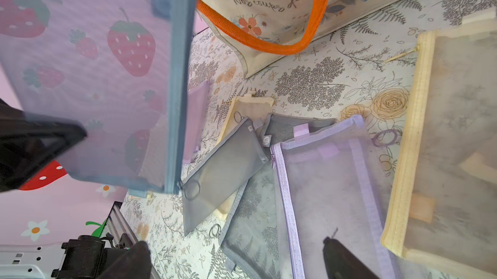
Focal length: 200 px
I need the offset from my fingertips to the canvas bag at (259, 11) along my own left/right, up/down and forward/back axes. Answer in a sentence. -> Relative to the gripper's fingertips, the canvas bag at (259, 11) is positioned 0.031 metres to the right, 0.118 metres up and 0.262 metres forward.
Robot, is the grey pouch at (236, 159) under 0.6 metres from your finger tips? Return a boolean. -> True
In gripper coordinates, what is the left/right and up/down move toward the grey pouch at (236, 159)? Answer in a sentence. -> It's 0.002 metres to the left and 0.112 metres down in the gripper's frame.
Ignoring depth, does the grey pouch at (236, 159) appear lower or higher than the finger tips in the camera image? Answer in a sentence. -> The grey pouch at (236, 159) is higher in the camera image.
